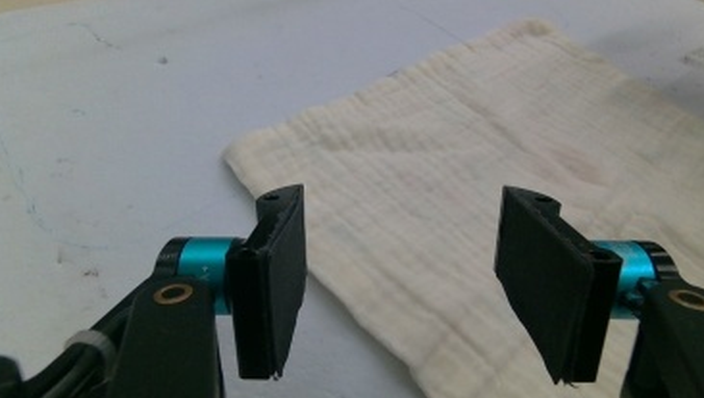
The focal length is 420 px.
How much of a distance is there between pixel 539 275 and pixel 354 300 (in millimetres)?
94

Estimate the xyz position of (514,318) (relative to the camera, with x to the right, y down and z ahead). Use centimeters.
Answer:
(6.7, 4.9, 17.1)

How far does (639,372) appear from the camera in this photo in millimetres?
68

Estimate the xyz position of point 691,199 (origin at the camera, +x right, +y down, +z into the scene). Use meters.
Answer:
(0.194, 0.000, 0.232)

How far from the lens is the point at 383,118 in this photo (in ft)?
0.797

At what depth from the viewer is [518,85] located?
0.935 ft

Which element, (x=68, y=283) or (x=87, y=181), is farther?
(x=87, y=181)

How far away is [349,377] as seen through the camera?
148mm

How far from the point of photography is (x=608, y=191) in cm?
22.7

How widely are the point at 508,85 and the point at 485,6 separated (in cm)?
11.9

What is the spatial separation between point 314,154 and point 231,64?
91 millimetres

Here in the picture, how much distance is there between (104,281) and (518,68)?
28.6 cm

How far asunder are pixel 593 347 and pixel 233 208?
0.501 ft

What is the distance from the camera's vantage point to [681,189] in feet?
0.776

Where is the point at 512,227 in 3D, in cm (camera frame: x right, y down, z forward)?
(3.8, 0.7, 9.8)

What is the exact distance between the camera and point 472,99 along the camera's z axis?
267 mm

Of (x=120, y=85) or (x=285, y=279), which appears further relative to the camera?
(x=120, y=85)

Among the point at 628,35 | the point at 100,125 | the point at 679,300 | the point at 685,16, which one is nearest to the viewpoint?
the point at 679,300

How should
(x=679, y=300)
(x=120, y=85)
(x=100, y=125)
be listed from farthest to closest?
(x=120, y=85), (x=100, y=125), (x=679, y=300)

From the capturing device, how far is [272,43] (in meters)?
0.280

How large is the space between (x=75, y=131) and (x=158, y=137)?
39 mm

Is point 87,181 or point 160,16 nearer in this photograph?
point 87,181

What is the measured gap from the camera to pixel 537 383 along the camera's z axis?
155 mm
